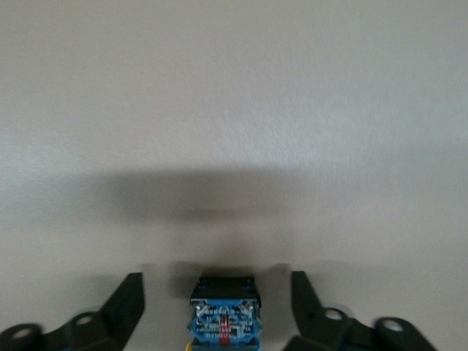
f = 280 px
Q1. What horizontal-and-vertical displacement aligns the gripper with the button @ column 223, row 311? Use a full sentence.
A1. Depth aside, aligning with the button @ column 223, row 311 needs a move of 0.2 inches right and 0.1 inches down.

